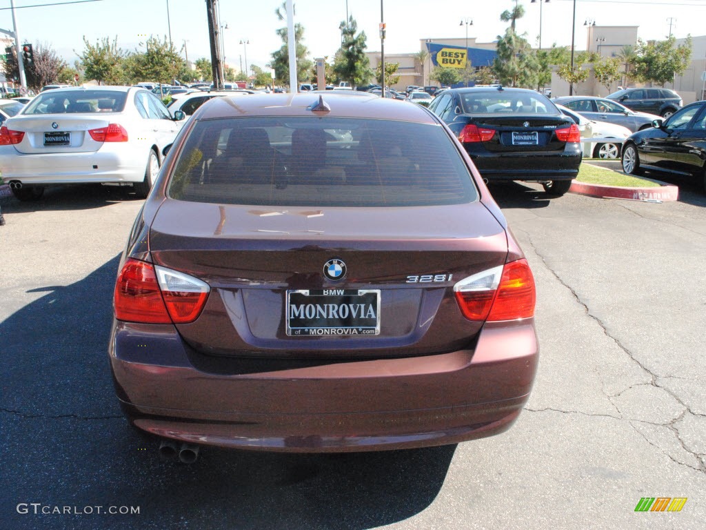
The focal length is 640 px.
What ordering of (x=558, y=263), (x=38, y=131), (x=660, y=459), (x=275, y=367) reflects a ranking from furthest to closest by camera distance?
(x=38, y=131) → (x=558, y=263) → (x=660, y=459) → (x=275, y=367)

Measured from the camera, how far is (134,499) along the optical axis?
2734 millimetres

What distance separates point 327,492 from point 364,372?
2.47 feet

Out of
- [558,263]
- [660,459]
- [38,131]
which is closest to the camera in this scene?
[660,459]

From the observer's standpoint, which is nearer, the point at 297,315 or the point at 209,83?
the point at 297,315

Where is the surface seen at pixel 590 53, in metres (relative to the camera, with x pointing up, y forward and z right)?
(21.59, 65.12, 24.26)

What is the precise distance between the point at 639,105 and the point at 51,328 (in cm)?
2934

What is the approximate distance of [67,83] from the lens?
176 ft

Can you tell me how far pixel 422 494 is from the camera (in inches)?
111

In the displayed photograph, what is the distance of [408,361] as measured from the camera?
245cm

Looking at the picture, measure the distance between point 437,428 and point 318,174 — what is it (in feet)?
4.07

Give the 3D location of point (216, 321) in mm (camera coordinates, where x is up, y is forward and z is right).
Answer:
(-211, 2395, -514)

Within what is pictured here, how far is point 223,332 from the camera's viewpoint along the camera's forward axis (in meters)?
2.40

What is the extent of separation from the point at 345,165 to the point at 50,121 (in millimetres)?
7015

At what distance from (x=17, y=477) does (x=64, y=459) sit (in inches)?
8.1

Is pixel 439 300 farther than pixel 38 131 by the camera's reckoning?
No

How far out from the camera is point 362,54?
57312 mm

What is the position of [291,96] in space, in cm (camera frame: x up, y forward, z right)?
(102, 386, -37)

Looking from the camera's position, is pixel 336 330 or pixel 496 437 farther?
pixel 496 437

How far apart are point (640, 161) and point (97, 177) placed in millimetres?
9374

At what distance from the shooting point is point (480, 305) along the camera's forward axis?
2.51 metres

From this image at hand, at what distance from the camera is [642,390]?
149 inches

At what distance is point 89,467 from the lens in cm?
295
